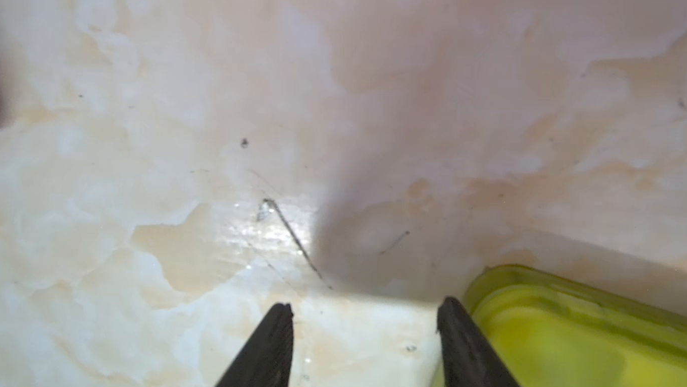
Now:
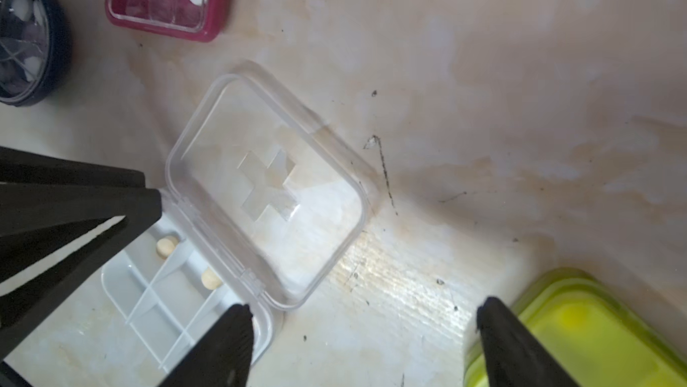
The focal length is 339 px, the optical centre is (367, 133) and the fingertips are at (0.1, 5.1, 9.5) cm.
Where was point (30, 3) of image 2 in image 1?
out of view
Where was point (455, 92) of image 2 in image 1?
[352, 105]
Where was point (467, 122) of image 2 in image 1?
[382, 141]
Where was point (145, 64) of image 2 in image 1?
out of view
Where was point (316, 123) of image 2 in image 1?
[182, 209]
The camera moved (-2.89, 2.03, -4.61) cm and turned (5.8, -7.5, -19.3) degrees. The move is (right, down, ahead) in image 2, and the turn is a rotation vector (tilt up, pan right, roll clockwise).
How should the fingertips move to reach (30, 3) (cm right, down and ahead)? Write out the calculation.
Match in image 1: out of view, so can't triangulate
Estimated depth: about 19.7 cm
Right of the camera: about -19.7 cm
Down from the camera: about -7.0 cm
Offset = (right, down, depth) - fingertips = (-19.7, -7.0, 19.7) - (0.1, 5.1, 9.5) = (-19.8, -12.1, 10.2) cm
Is that point where the fingertips would close? no
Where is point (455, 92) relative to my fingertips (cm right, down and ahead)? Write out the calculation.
Match in image 1: (352, 105)
Lens distortion: small
With the camera's turn undone = (352, 105) rotated by (-5.8, 7.5, 19.3) degrees = (400, 143)
Disparity in x = 400 - 455 = -55 px
Pixels from centre = 400 - 367 = 33 px
Depth = (focal length * move right - pixels from centre * move ahead) / disparity = (339 * (-2.89) - 33 * (-4.61)) / (-55) = (-979.71 - (-152.13)) / (-55) = -827.58 / (-55) = 15.0 cm
Right of the camera = (x - centre x) * depth / focal length = (455 - 367) * 15.0 / 339 = 3.9 cm
Down from the camera = (y - centre y) * depth / focal length = (92 - 133) * 15.0 / 339 = -1.8 cm
Offset = (right, down, depth) - fingertips = (3.9, -1.8, 15.0) - (0.1, 5.1, 9.5) = (3.8, -6.9, 5.5) cm
Is that point where the fingertips would close? no
